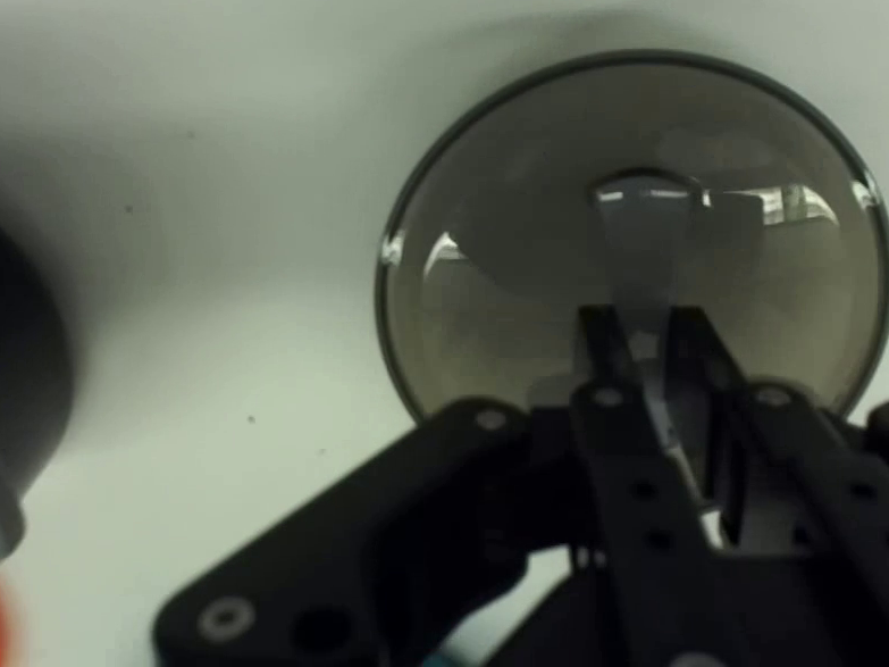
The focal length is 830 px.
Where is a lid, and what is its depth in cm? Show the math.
Pixel: (652, 125)
Edges: (386, 234), (887, 230)
Span in pixels = sqrt((887 - 386)^2 + (234 - 230)^2) = 501 px
Actual span ≈ 10.9 cm
Depth = focal length * actual span / span in pixels = 830 * 10.9 / 501 = 18.1 cm
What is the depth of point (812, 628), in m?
0.09
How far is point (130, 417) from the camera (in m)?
0.23
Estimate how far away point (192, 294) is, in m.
0.22
